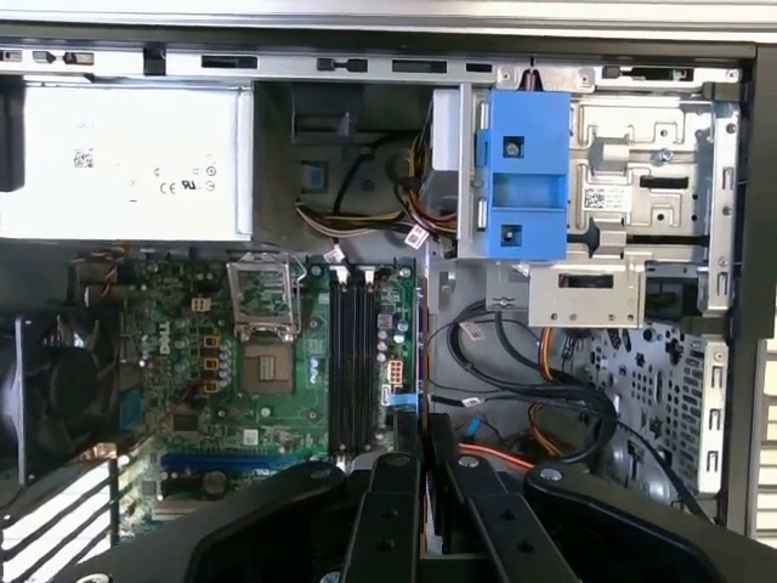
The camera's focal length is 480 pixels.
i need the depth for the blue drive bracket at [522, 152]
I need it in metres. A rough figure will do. Approx. 0.23 metres.
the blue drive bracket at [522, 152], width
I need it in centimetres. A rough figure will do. Approx. 4 centimetres.
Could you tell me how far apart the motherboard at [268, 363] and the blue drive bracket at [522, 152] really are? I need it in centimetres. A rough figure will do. Approx. 26 centimetres.
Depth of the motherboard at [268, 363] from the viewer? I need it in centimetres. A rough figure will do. Approx. 39 centimetres.
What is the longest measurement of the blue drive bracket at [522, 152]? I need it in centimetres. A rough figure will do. Approx. 8 centimetres.
